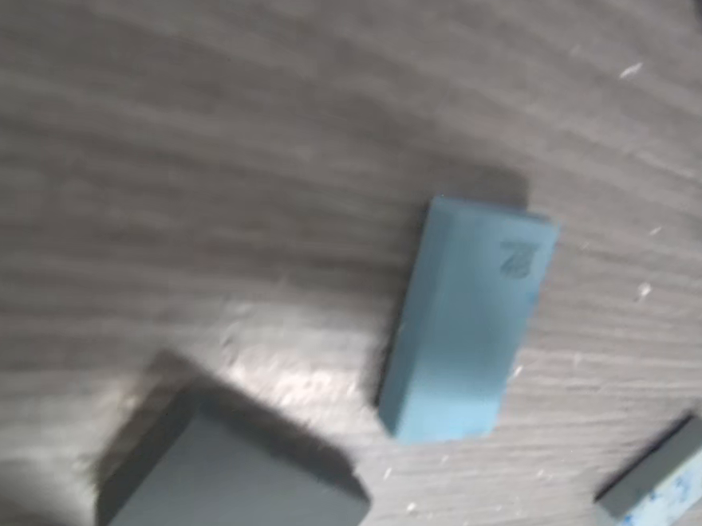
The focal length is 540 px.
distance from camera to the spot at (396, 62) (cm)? The depth is 8.5 cm.
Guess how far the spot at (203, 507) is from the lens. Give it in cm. Roughly 8.9 cm from the viewpoint.
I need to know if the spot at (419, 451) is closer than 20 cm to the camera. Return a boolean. True
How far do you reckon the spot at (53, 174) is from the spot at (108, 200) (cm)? I get 0.7 cm.
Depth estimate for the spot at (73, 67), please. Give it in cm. The depth is 6.8 cm.
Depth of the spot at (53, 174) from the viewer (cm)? The depth is 7.0 cm.
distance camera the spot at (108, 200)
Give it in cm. Close to 7.4 cm.
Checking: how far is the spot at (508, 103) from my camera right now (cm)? Maybe 9.6 cm.
